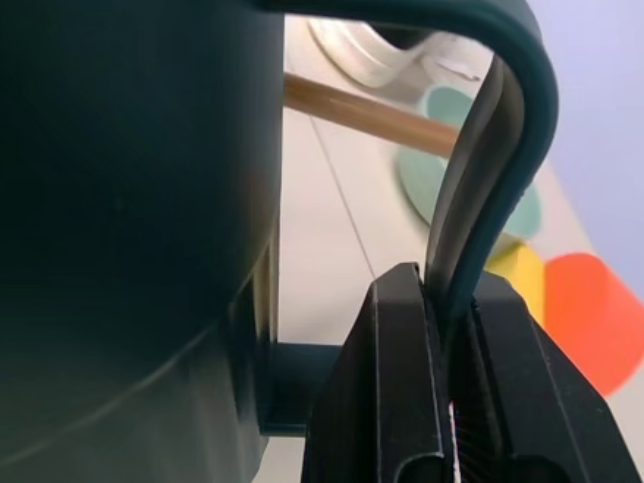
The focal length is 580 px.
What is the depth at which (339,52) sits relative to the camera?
17.04 inches

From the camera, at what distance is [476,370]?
66mm

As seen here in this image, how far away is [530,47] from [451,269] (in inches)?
1.14

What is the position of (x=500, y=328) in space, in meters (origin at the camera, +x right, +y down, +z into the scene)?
(0.022, 0.011, 0.069)

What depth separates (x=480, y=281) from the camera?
0.080m

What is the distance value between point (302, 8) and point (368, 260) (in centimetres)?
30.5

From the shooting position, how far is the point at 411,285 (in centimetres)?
8.2

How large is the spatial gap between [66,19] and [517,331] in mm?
59

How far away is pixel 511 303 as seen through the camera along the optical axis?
0.243ft

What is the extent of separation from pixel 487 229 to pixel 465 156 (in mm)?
12

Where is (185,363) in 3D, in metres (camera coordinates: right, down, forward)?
(-0.017, 0.016, 0.076)

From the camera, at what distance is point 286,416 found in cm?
9.7

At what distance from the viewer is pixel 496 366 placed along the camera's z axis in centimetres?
6.4

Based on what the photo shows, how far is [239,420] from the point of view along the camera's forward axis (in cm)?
9.5

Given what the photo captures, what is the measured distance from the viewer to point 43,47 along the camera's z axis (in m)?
0.059

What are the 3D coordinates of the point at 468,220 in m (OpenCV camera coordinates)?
(0.018, -0.002, 0.069)
